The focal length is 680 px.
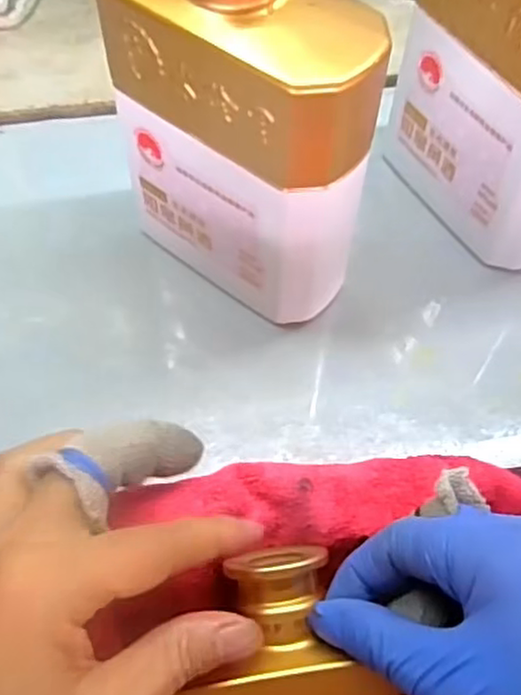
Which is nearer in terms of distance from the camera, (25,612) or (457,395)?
(25,612)

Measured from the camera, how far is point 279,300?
1.024 ft

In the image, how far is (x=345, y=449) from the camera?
0.295 m

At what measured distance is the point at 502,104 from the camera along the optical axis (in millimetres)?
291

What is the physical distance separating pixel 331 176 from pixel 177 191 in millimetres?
79

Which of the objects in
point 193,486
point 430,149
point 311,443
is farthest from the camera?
point 430,149

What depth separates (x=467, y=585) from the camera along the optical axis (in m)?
0.194

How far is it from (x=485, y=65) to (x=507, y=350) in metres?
0.126

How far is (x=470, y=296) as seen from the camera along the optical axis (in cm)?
34.1

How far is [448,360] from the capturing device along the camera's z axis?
323 mm

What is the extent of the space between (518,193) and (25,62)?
291 millimetres

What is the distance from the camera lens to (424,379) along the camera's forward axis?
317 mm

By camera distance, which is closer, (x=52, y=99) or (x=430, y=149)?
(x=430, y=149)

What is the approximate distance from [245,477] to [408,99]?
0.207 metres

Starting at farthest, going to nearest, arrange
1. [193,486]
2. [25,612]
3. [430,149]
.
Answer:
1. [430,149]
2. [193,486]
3. [25,612]

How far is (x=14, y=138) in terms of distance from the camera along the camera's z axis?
391mm

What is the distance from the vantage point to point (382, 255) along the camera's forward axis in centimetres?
35.1

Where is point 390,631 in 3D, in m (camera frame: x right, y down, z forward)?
(0.040, 0.087, 0.208)

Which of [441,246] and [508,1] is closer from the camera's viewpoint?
[508,1]

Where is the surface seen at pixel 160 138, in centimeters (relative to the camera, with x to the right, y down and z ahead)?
(-4.1, -8.6, 28.1)

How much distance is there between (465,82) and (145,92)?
0.141 meters

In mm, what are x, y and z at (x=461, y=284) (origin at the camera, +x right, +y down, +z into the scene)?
(101, -31, 346)

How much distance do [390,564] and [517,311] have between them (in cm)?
17.0
